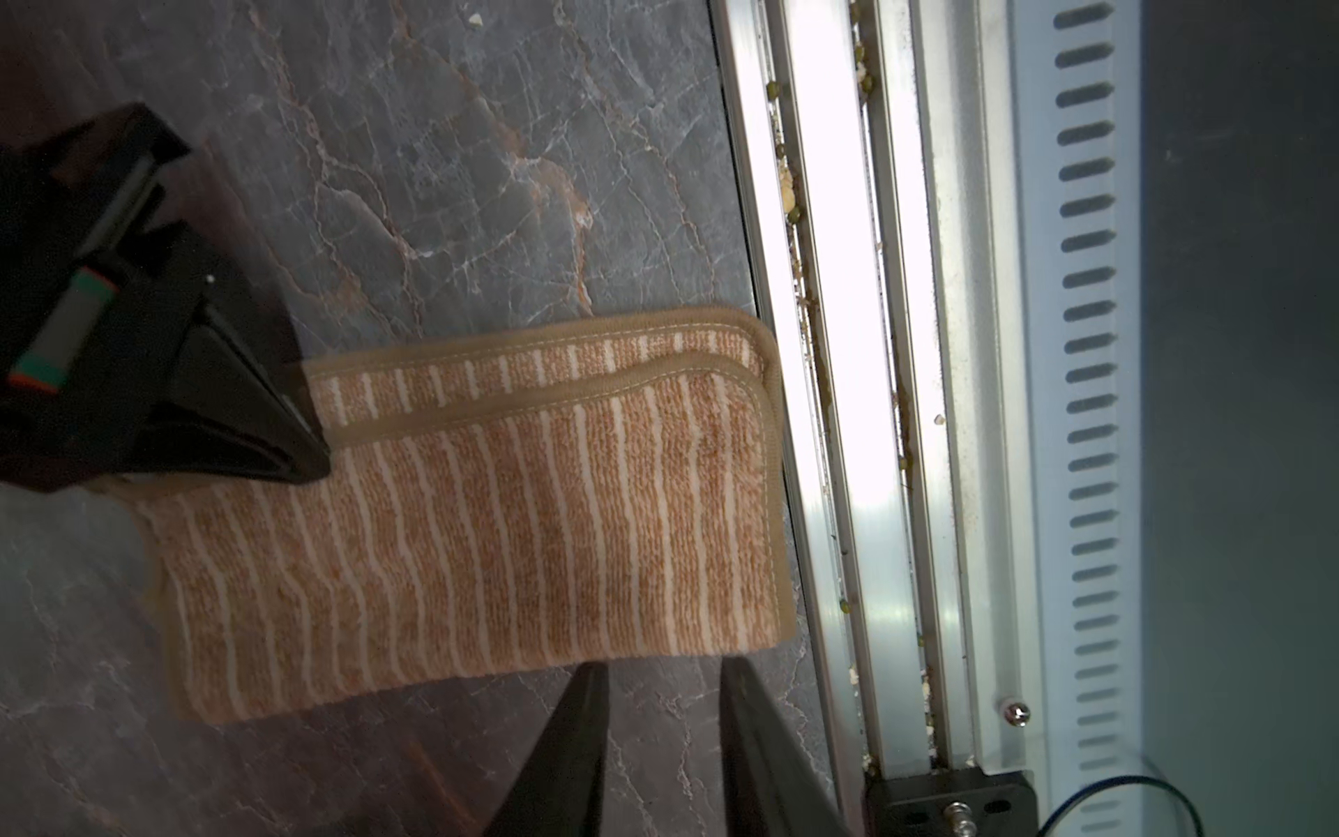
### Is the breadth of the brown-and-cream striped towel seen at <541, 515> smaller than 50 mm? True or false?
False.

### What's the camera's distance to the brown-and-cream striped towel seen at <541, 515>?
19 cm.

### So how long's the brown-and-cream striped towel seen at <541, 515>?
26 cm.

